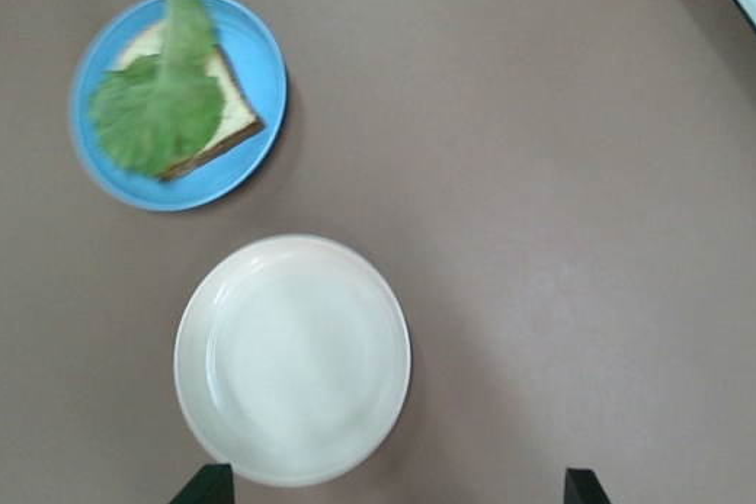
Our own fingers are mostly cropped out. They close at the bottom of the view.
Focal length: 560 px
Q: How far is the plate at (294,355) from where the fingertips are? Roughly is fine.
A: ~0.33 metres
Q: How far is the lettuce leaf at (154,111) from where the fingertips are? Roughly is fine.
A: ~0.44 metres
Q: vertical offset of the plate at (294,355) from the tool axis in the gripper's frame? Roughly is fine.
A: down 0.04 metres
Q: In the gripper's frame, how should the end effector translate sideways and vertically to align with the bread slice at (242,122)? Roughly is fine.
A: left 0.16 metres / up 0.16 metres
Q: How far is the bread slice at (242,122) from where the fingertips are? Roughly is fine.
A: ~0.41 metres
